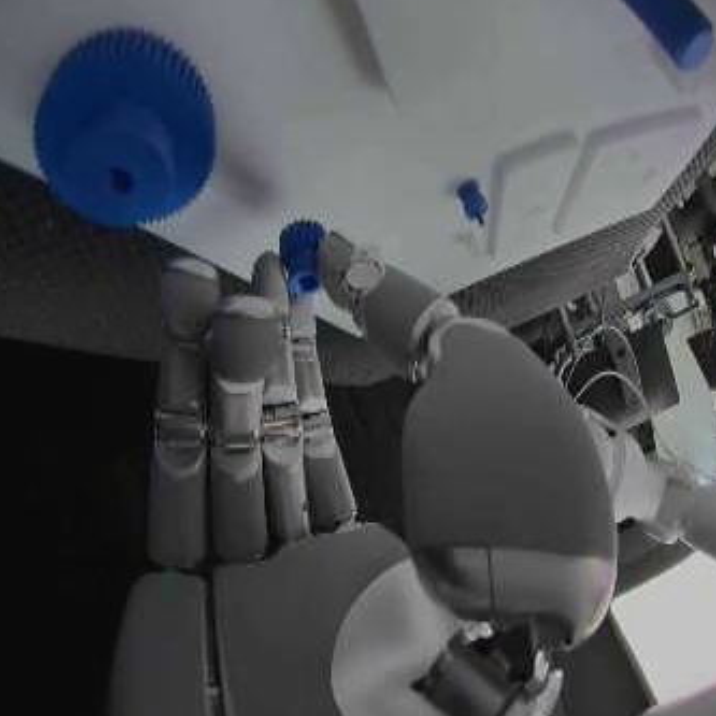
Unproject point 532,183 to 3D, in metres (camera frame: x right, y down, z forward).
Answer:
(0.106, -0.085, 0.146)

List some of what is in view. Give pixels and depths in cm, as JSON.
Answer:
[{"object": "blue gear", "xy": [125, 127], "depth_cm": 4.9}]

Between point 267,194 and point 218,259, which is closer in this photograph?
point 267,194

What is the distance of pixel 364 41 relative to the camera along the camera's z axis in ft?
0.236

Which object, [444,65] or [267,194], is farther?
[267,194]

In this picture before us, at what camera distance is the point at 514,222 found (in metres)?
0.189

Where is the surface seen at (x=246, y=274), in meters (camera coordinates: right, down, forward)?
(-0.069, -0.042, 0.170)

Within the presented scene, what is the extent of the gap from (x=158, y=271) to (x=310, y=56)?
0.125 metres

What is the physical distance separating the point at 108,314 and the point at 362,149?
180mm

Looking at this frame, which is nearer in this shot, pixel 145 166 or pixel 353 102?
pixel 145 166

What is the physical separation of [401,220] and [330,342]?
20.6cm

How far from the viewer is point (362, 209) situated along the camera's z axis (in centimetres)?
15.0

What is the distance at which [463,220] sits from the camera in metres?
0.183

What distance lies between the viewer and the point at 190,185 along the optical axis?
8.1 cm

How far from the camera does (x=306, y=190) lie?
126 millimetres

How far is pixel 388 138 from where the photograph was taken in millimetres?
111

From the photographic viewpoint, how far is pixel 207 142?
72 millimetres

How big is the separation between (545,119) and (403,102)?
81mm
